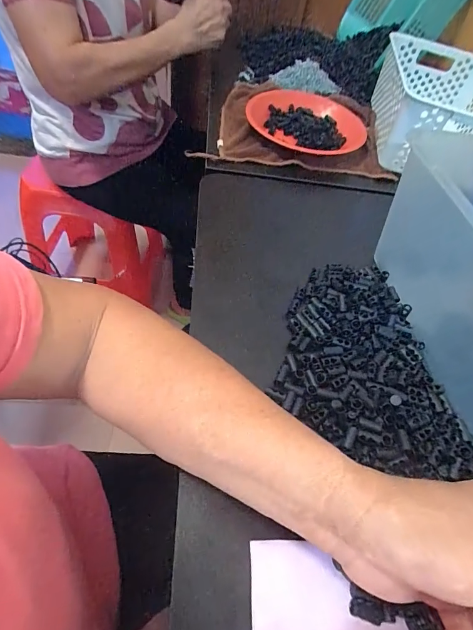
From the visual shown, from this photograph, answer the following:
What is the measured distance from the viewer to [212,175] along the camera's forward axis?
1.736 ft

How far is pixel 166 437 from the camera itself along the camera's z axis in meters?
0.238

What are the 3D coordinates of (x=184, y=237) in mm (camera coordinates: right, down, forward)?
(-135, -202, 942)

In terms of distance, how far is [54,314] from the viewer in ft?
0.805

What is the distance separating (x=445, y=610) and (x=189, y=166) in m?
0.785

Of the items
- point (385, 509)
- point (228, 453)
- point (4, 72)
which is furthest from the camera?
point (4, 72)

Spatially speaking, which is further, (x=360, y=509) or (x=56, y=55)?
(x=56, y=55)

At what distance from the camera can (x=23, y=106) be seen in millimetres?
1931

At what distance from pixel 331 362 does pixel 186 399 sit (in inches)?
5.95

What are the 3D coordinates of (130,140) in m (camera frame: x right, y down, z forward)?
(-0.237, -0.389, 0.804)

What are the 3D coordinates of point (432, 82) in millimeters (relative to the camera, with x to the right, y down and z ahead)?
(395, -469, 725)

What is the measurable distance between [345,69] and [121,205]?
604mm

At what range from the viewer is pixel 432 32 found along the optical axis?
0.799m

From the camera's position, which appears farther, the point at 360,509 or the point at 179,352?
the point at 179,352

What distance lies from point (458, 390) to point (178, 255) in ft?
2.552

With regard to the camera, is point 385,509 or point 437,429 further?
point 437,429

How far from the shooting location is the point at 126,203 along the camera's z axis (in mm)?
861

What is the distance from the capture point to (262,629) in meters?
0.214

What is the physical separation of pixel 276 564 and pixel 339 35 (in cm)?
131.9

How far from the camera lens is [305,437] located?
0.704 ft

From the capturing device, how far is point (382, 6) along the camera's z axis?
1061mm

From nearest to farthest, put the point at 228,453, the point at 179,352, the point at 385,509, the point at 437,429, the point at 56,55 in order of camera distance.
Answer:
the point at 385,509 < the point at 228,453 < the point at 179,352 < the point at 437,429 < the point at 56,55

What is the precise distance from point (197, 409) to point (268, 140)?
18.92 inches
